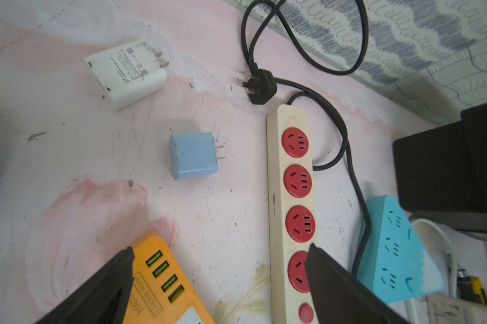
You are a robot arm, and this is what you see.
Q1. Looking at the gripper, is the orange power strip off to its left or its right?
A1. left

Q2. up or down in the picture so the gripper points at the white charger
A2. up

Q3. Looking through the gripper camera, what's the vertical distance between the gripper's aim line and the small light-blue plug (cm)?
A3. up: 1.0 cm

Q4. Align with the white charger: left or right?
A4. left

